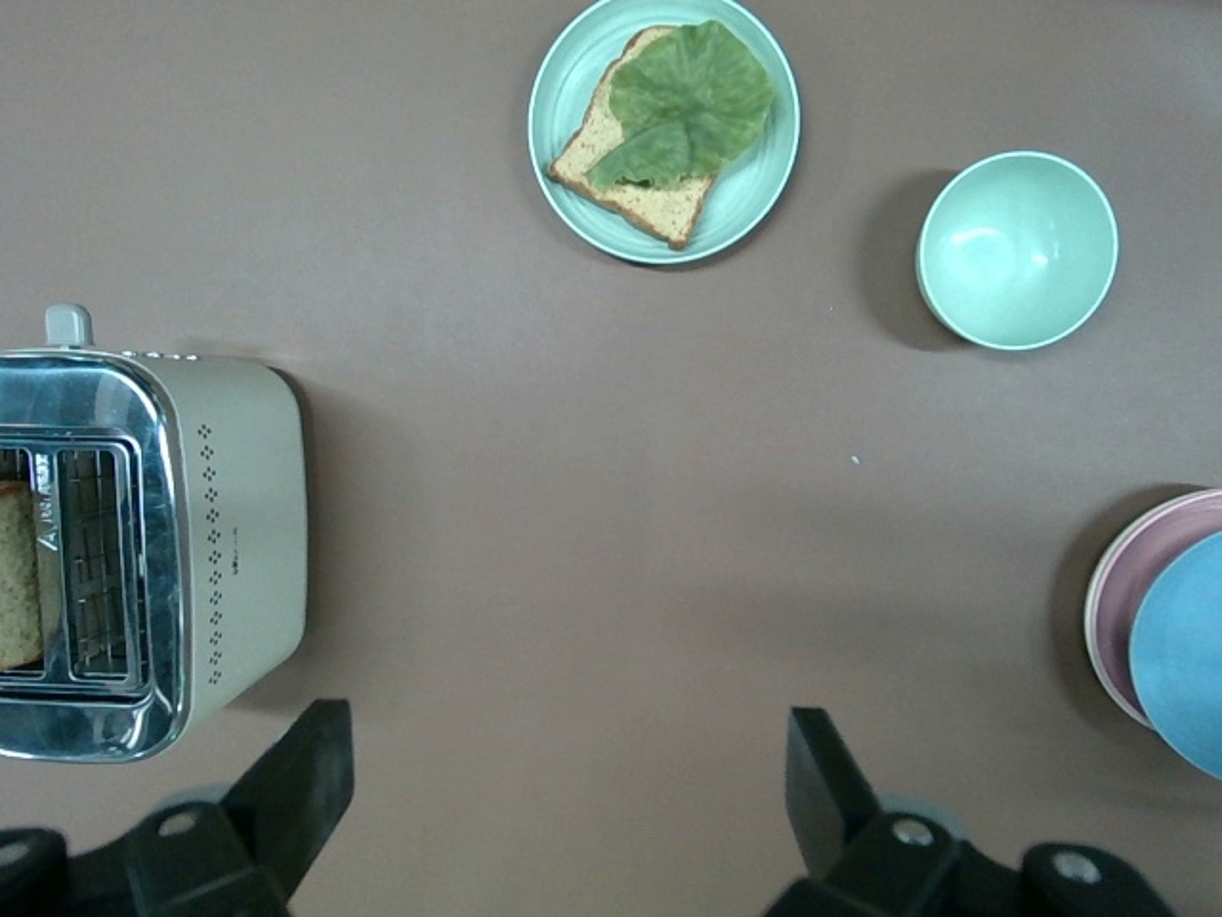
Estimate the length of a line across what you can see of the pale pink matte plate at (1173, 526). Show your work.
True size ~ 15.1 cm
Opposite edges: (1107, 688), (1176, 499)
Size in the image = sqrt((1176 - 1107)**2 + (688 - 499)**2) = 201 px
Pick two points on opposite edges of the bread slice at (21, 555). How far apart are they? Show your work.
True size ~ 10.9 cm
Opposite edges: (21, 484), (21, 663)
Size in the image = 663 - 484 = 179 px
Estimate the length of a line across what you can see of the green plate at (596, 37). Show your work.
True size ~ 19.9 cm
Opposite edges: (529, 131), (799, 131)
Size in the image = 799 - 529 = 270 px
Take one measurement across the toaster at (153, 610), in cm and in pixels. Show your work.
True size ~ 24.8 cm
Opposite edges: (153, 352), (153, 753)
Size in the image = 753 - 352 = 401 px
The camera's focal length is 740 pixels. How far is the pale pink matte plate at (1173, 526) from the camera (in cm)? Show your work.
Distance = focal length * true size / size in the image = 740 * 15.1 / 201 = 55.6 cm
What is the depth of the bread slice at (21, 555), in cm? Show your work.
Distance = focal length * true size / size in the image = 740 * 10.9 / 179 = 45.1 cm
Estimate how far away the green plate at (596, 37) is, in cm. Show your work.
Distance = focal length * true size / size in the image = 740 * 19.9 / 270 = 54.5 cm
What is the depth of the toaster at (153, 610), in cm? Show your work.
Distance = focal length * true size / size in the image = 740 * 24.8 / 401 = 45.8 cm
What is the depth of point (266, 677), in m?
0.621
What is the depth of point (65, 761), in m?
0.454
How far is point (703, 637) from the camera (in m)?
0.599
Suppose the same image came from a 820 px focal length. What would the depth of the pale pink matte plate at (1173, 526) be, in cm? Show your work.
Distance = focal length * true size / size in the image = 820 * 15.1 / 201 = 61.6 cm
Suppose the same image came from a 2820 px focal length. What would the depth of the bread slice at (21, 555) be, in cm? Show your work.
Distance = focal length * true size / size in the image = 2820 * 10.9 / 179 = 171.7 cm
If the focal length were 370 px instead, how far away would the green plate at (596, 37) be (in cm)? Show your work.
Distance = focal length * true size / size in the image = 370 * 19.9 / 270 = 27.3 cm
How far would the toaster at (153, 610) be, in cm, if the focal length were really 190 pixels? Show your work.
Distance = focal length * true size / size in the image = 190 * 24.8 / 401 = 11.8 cm
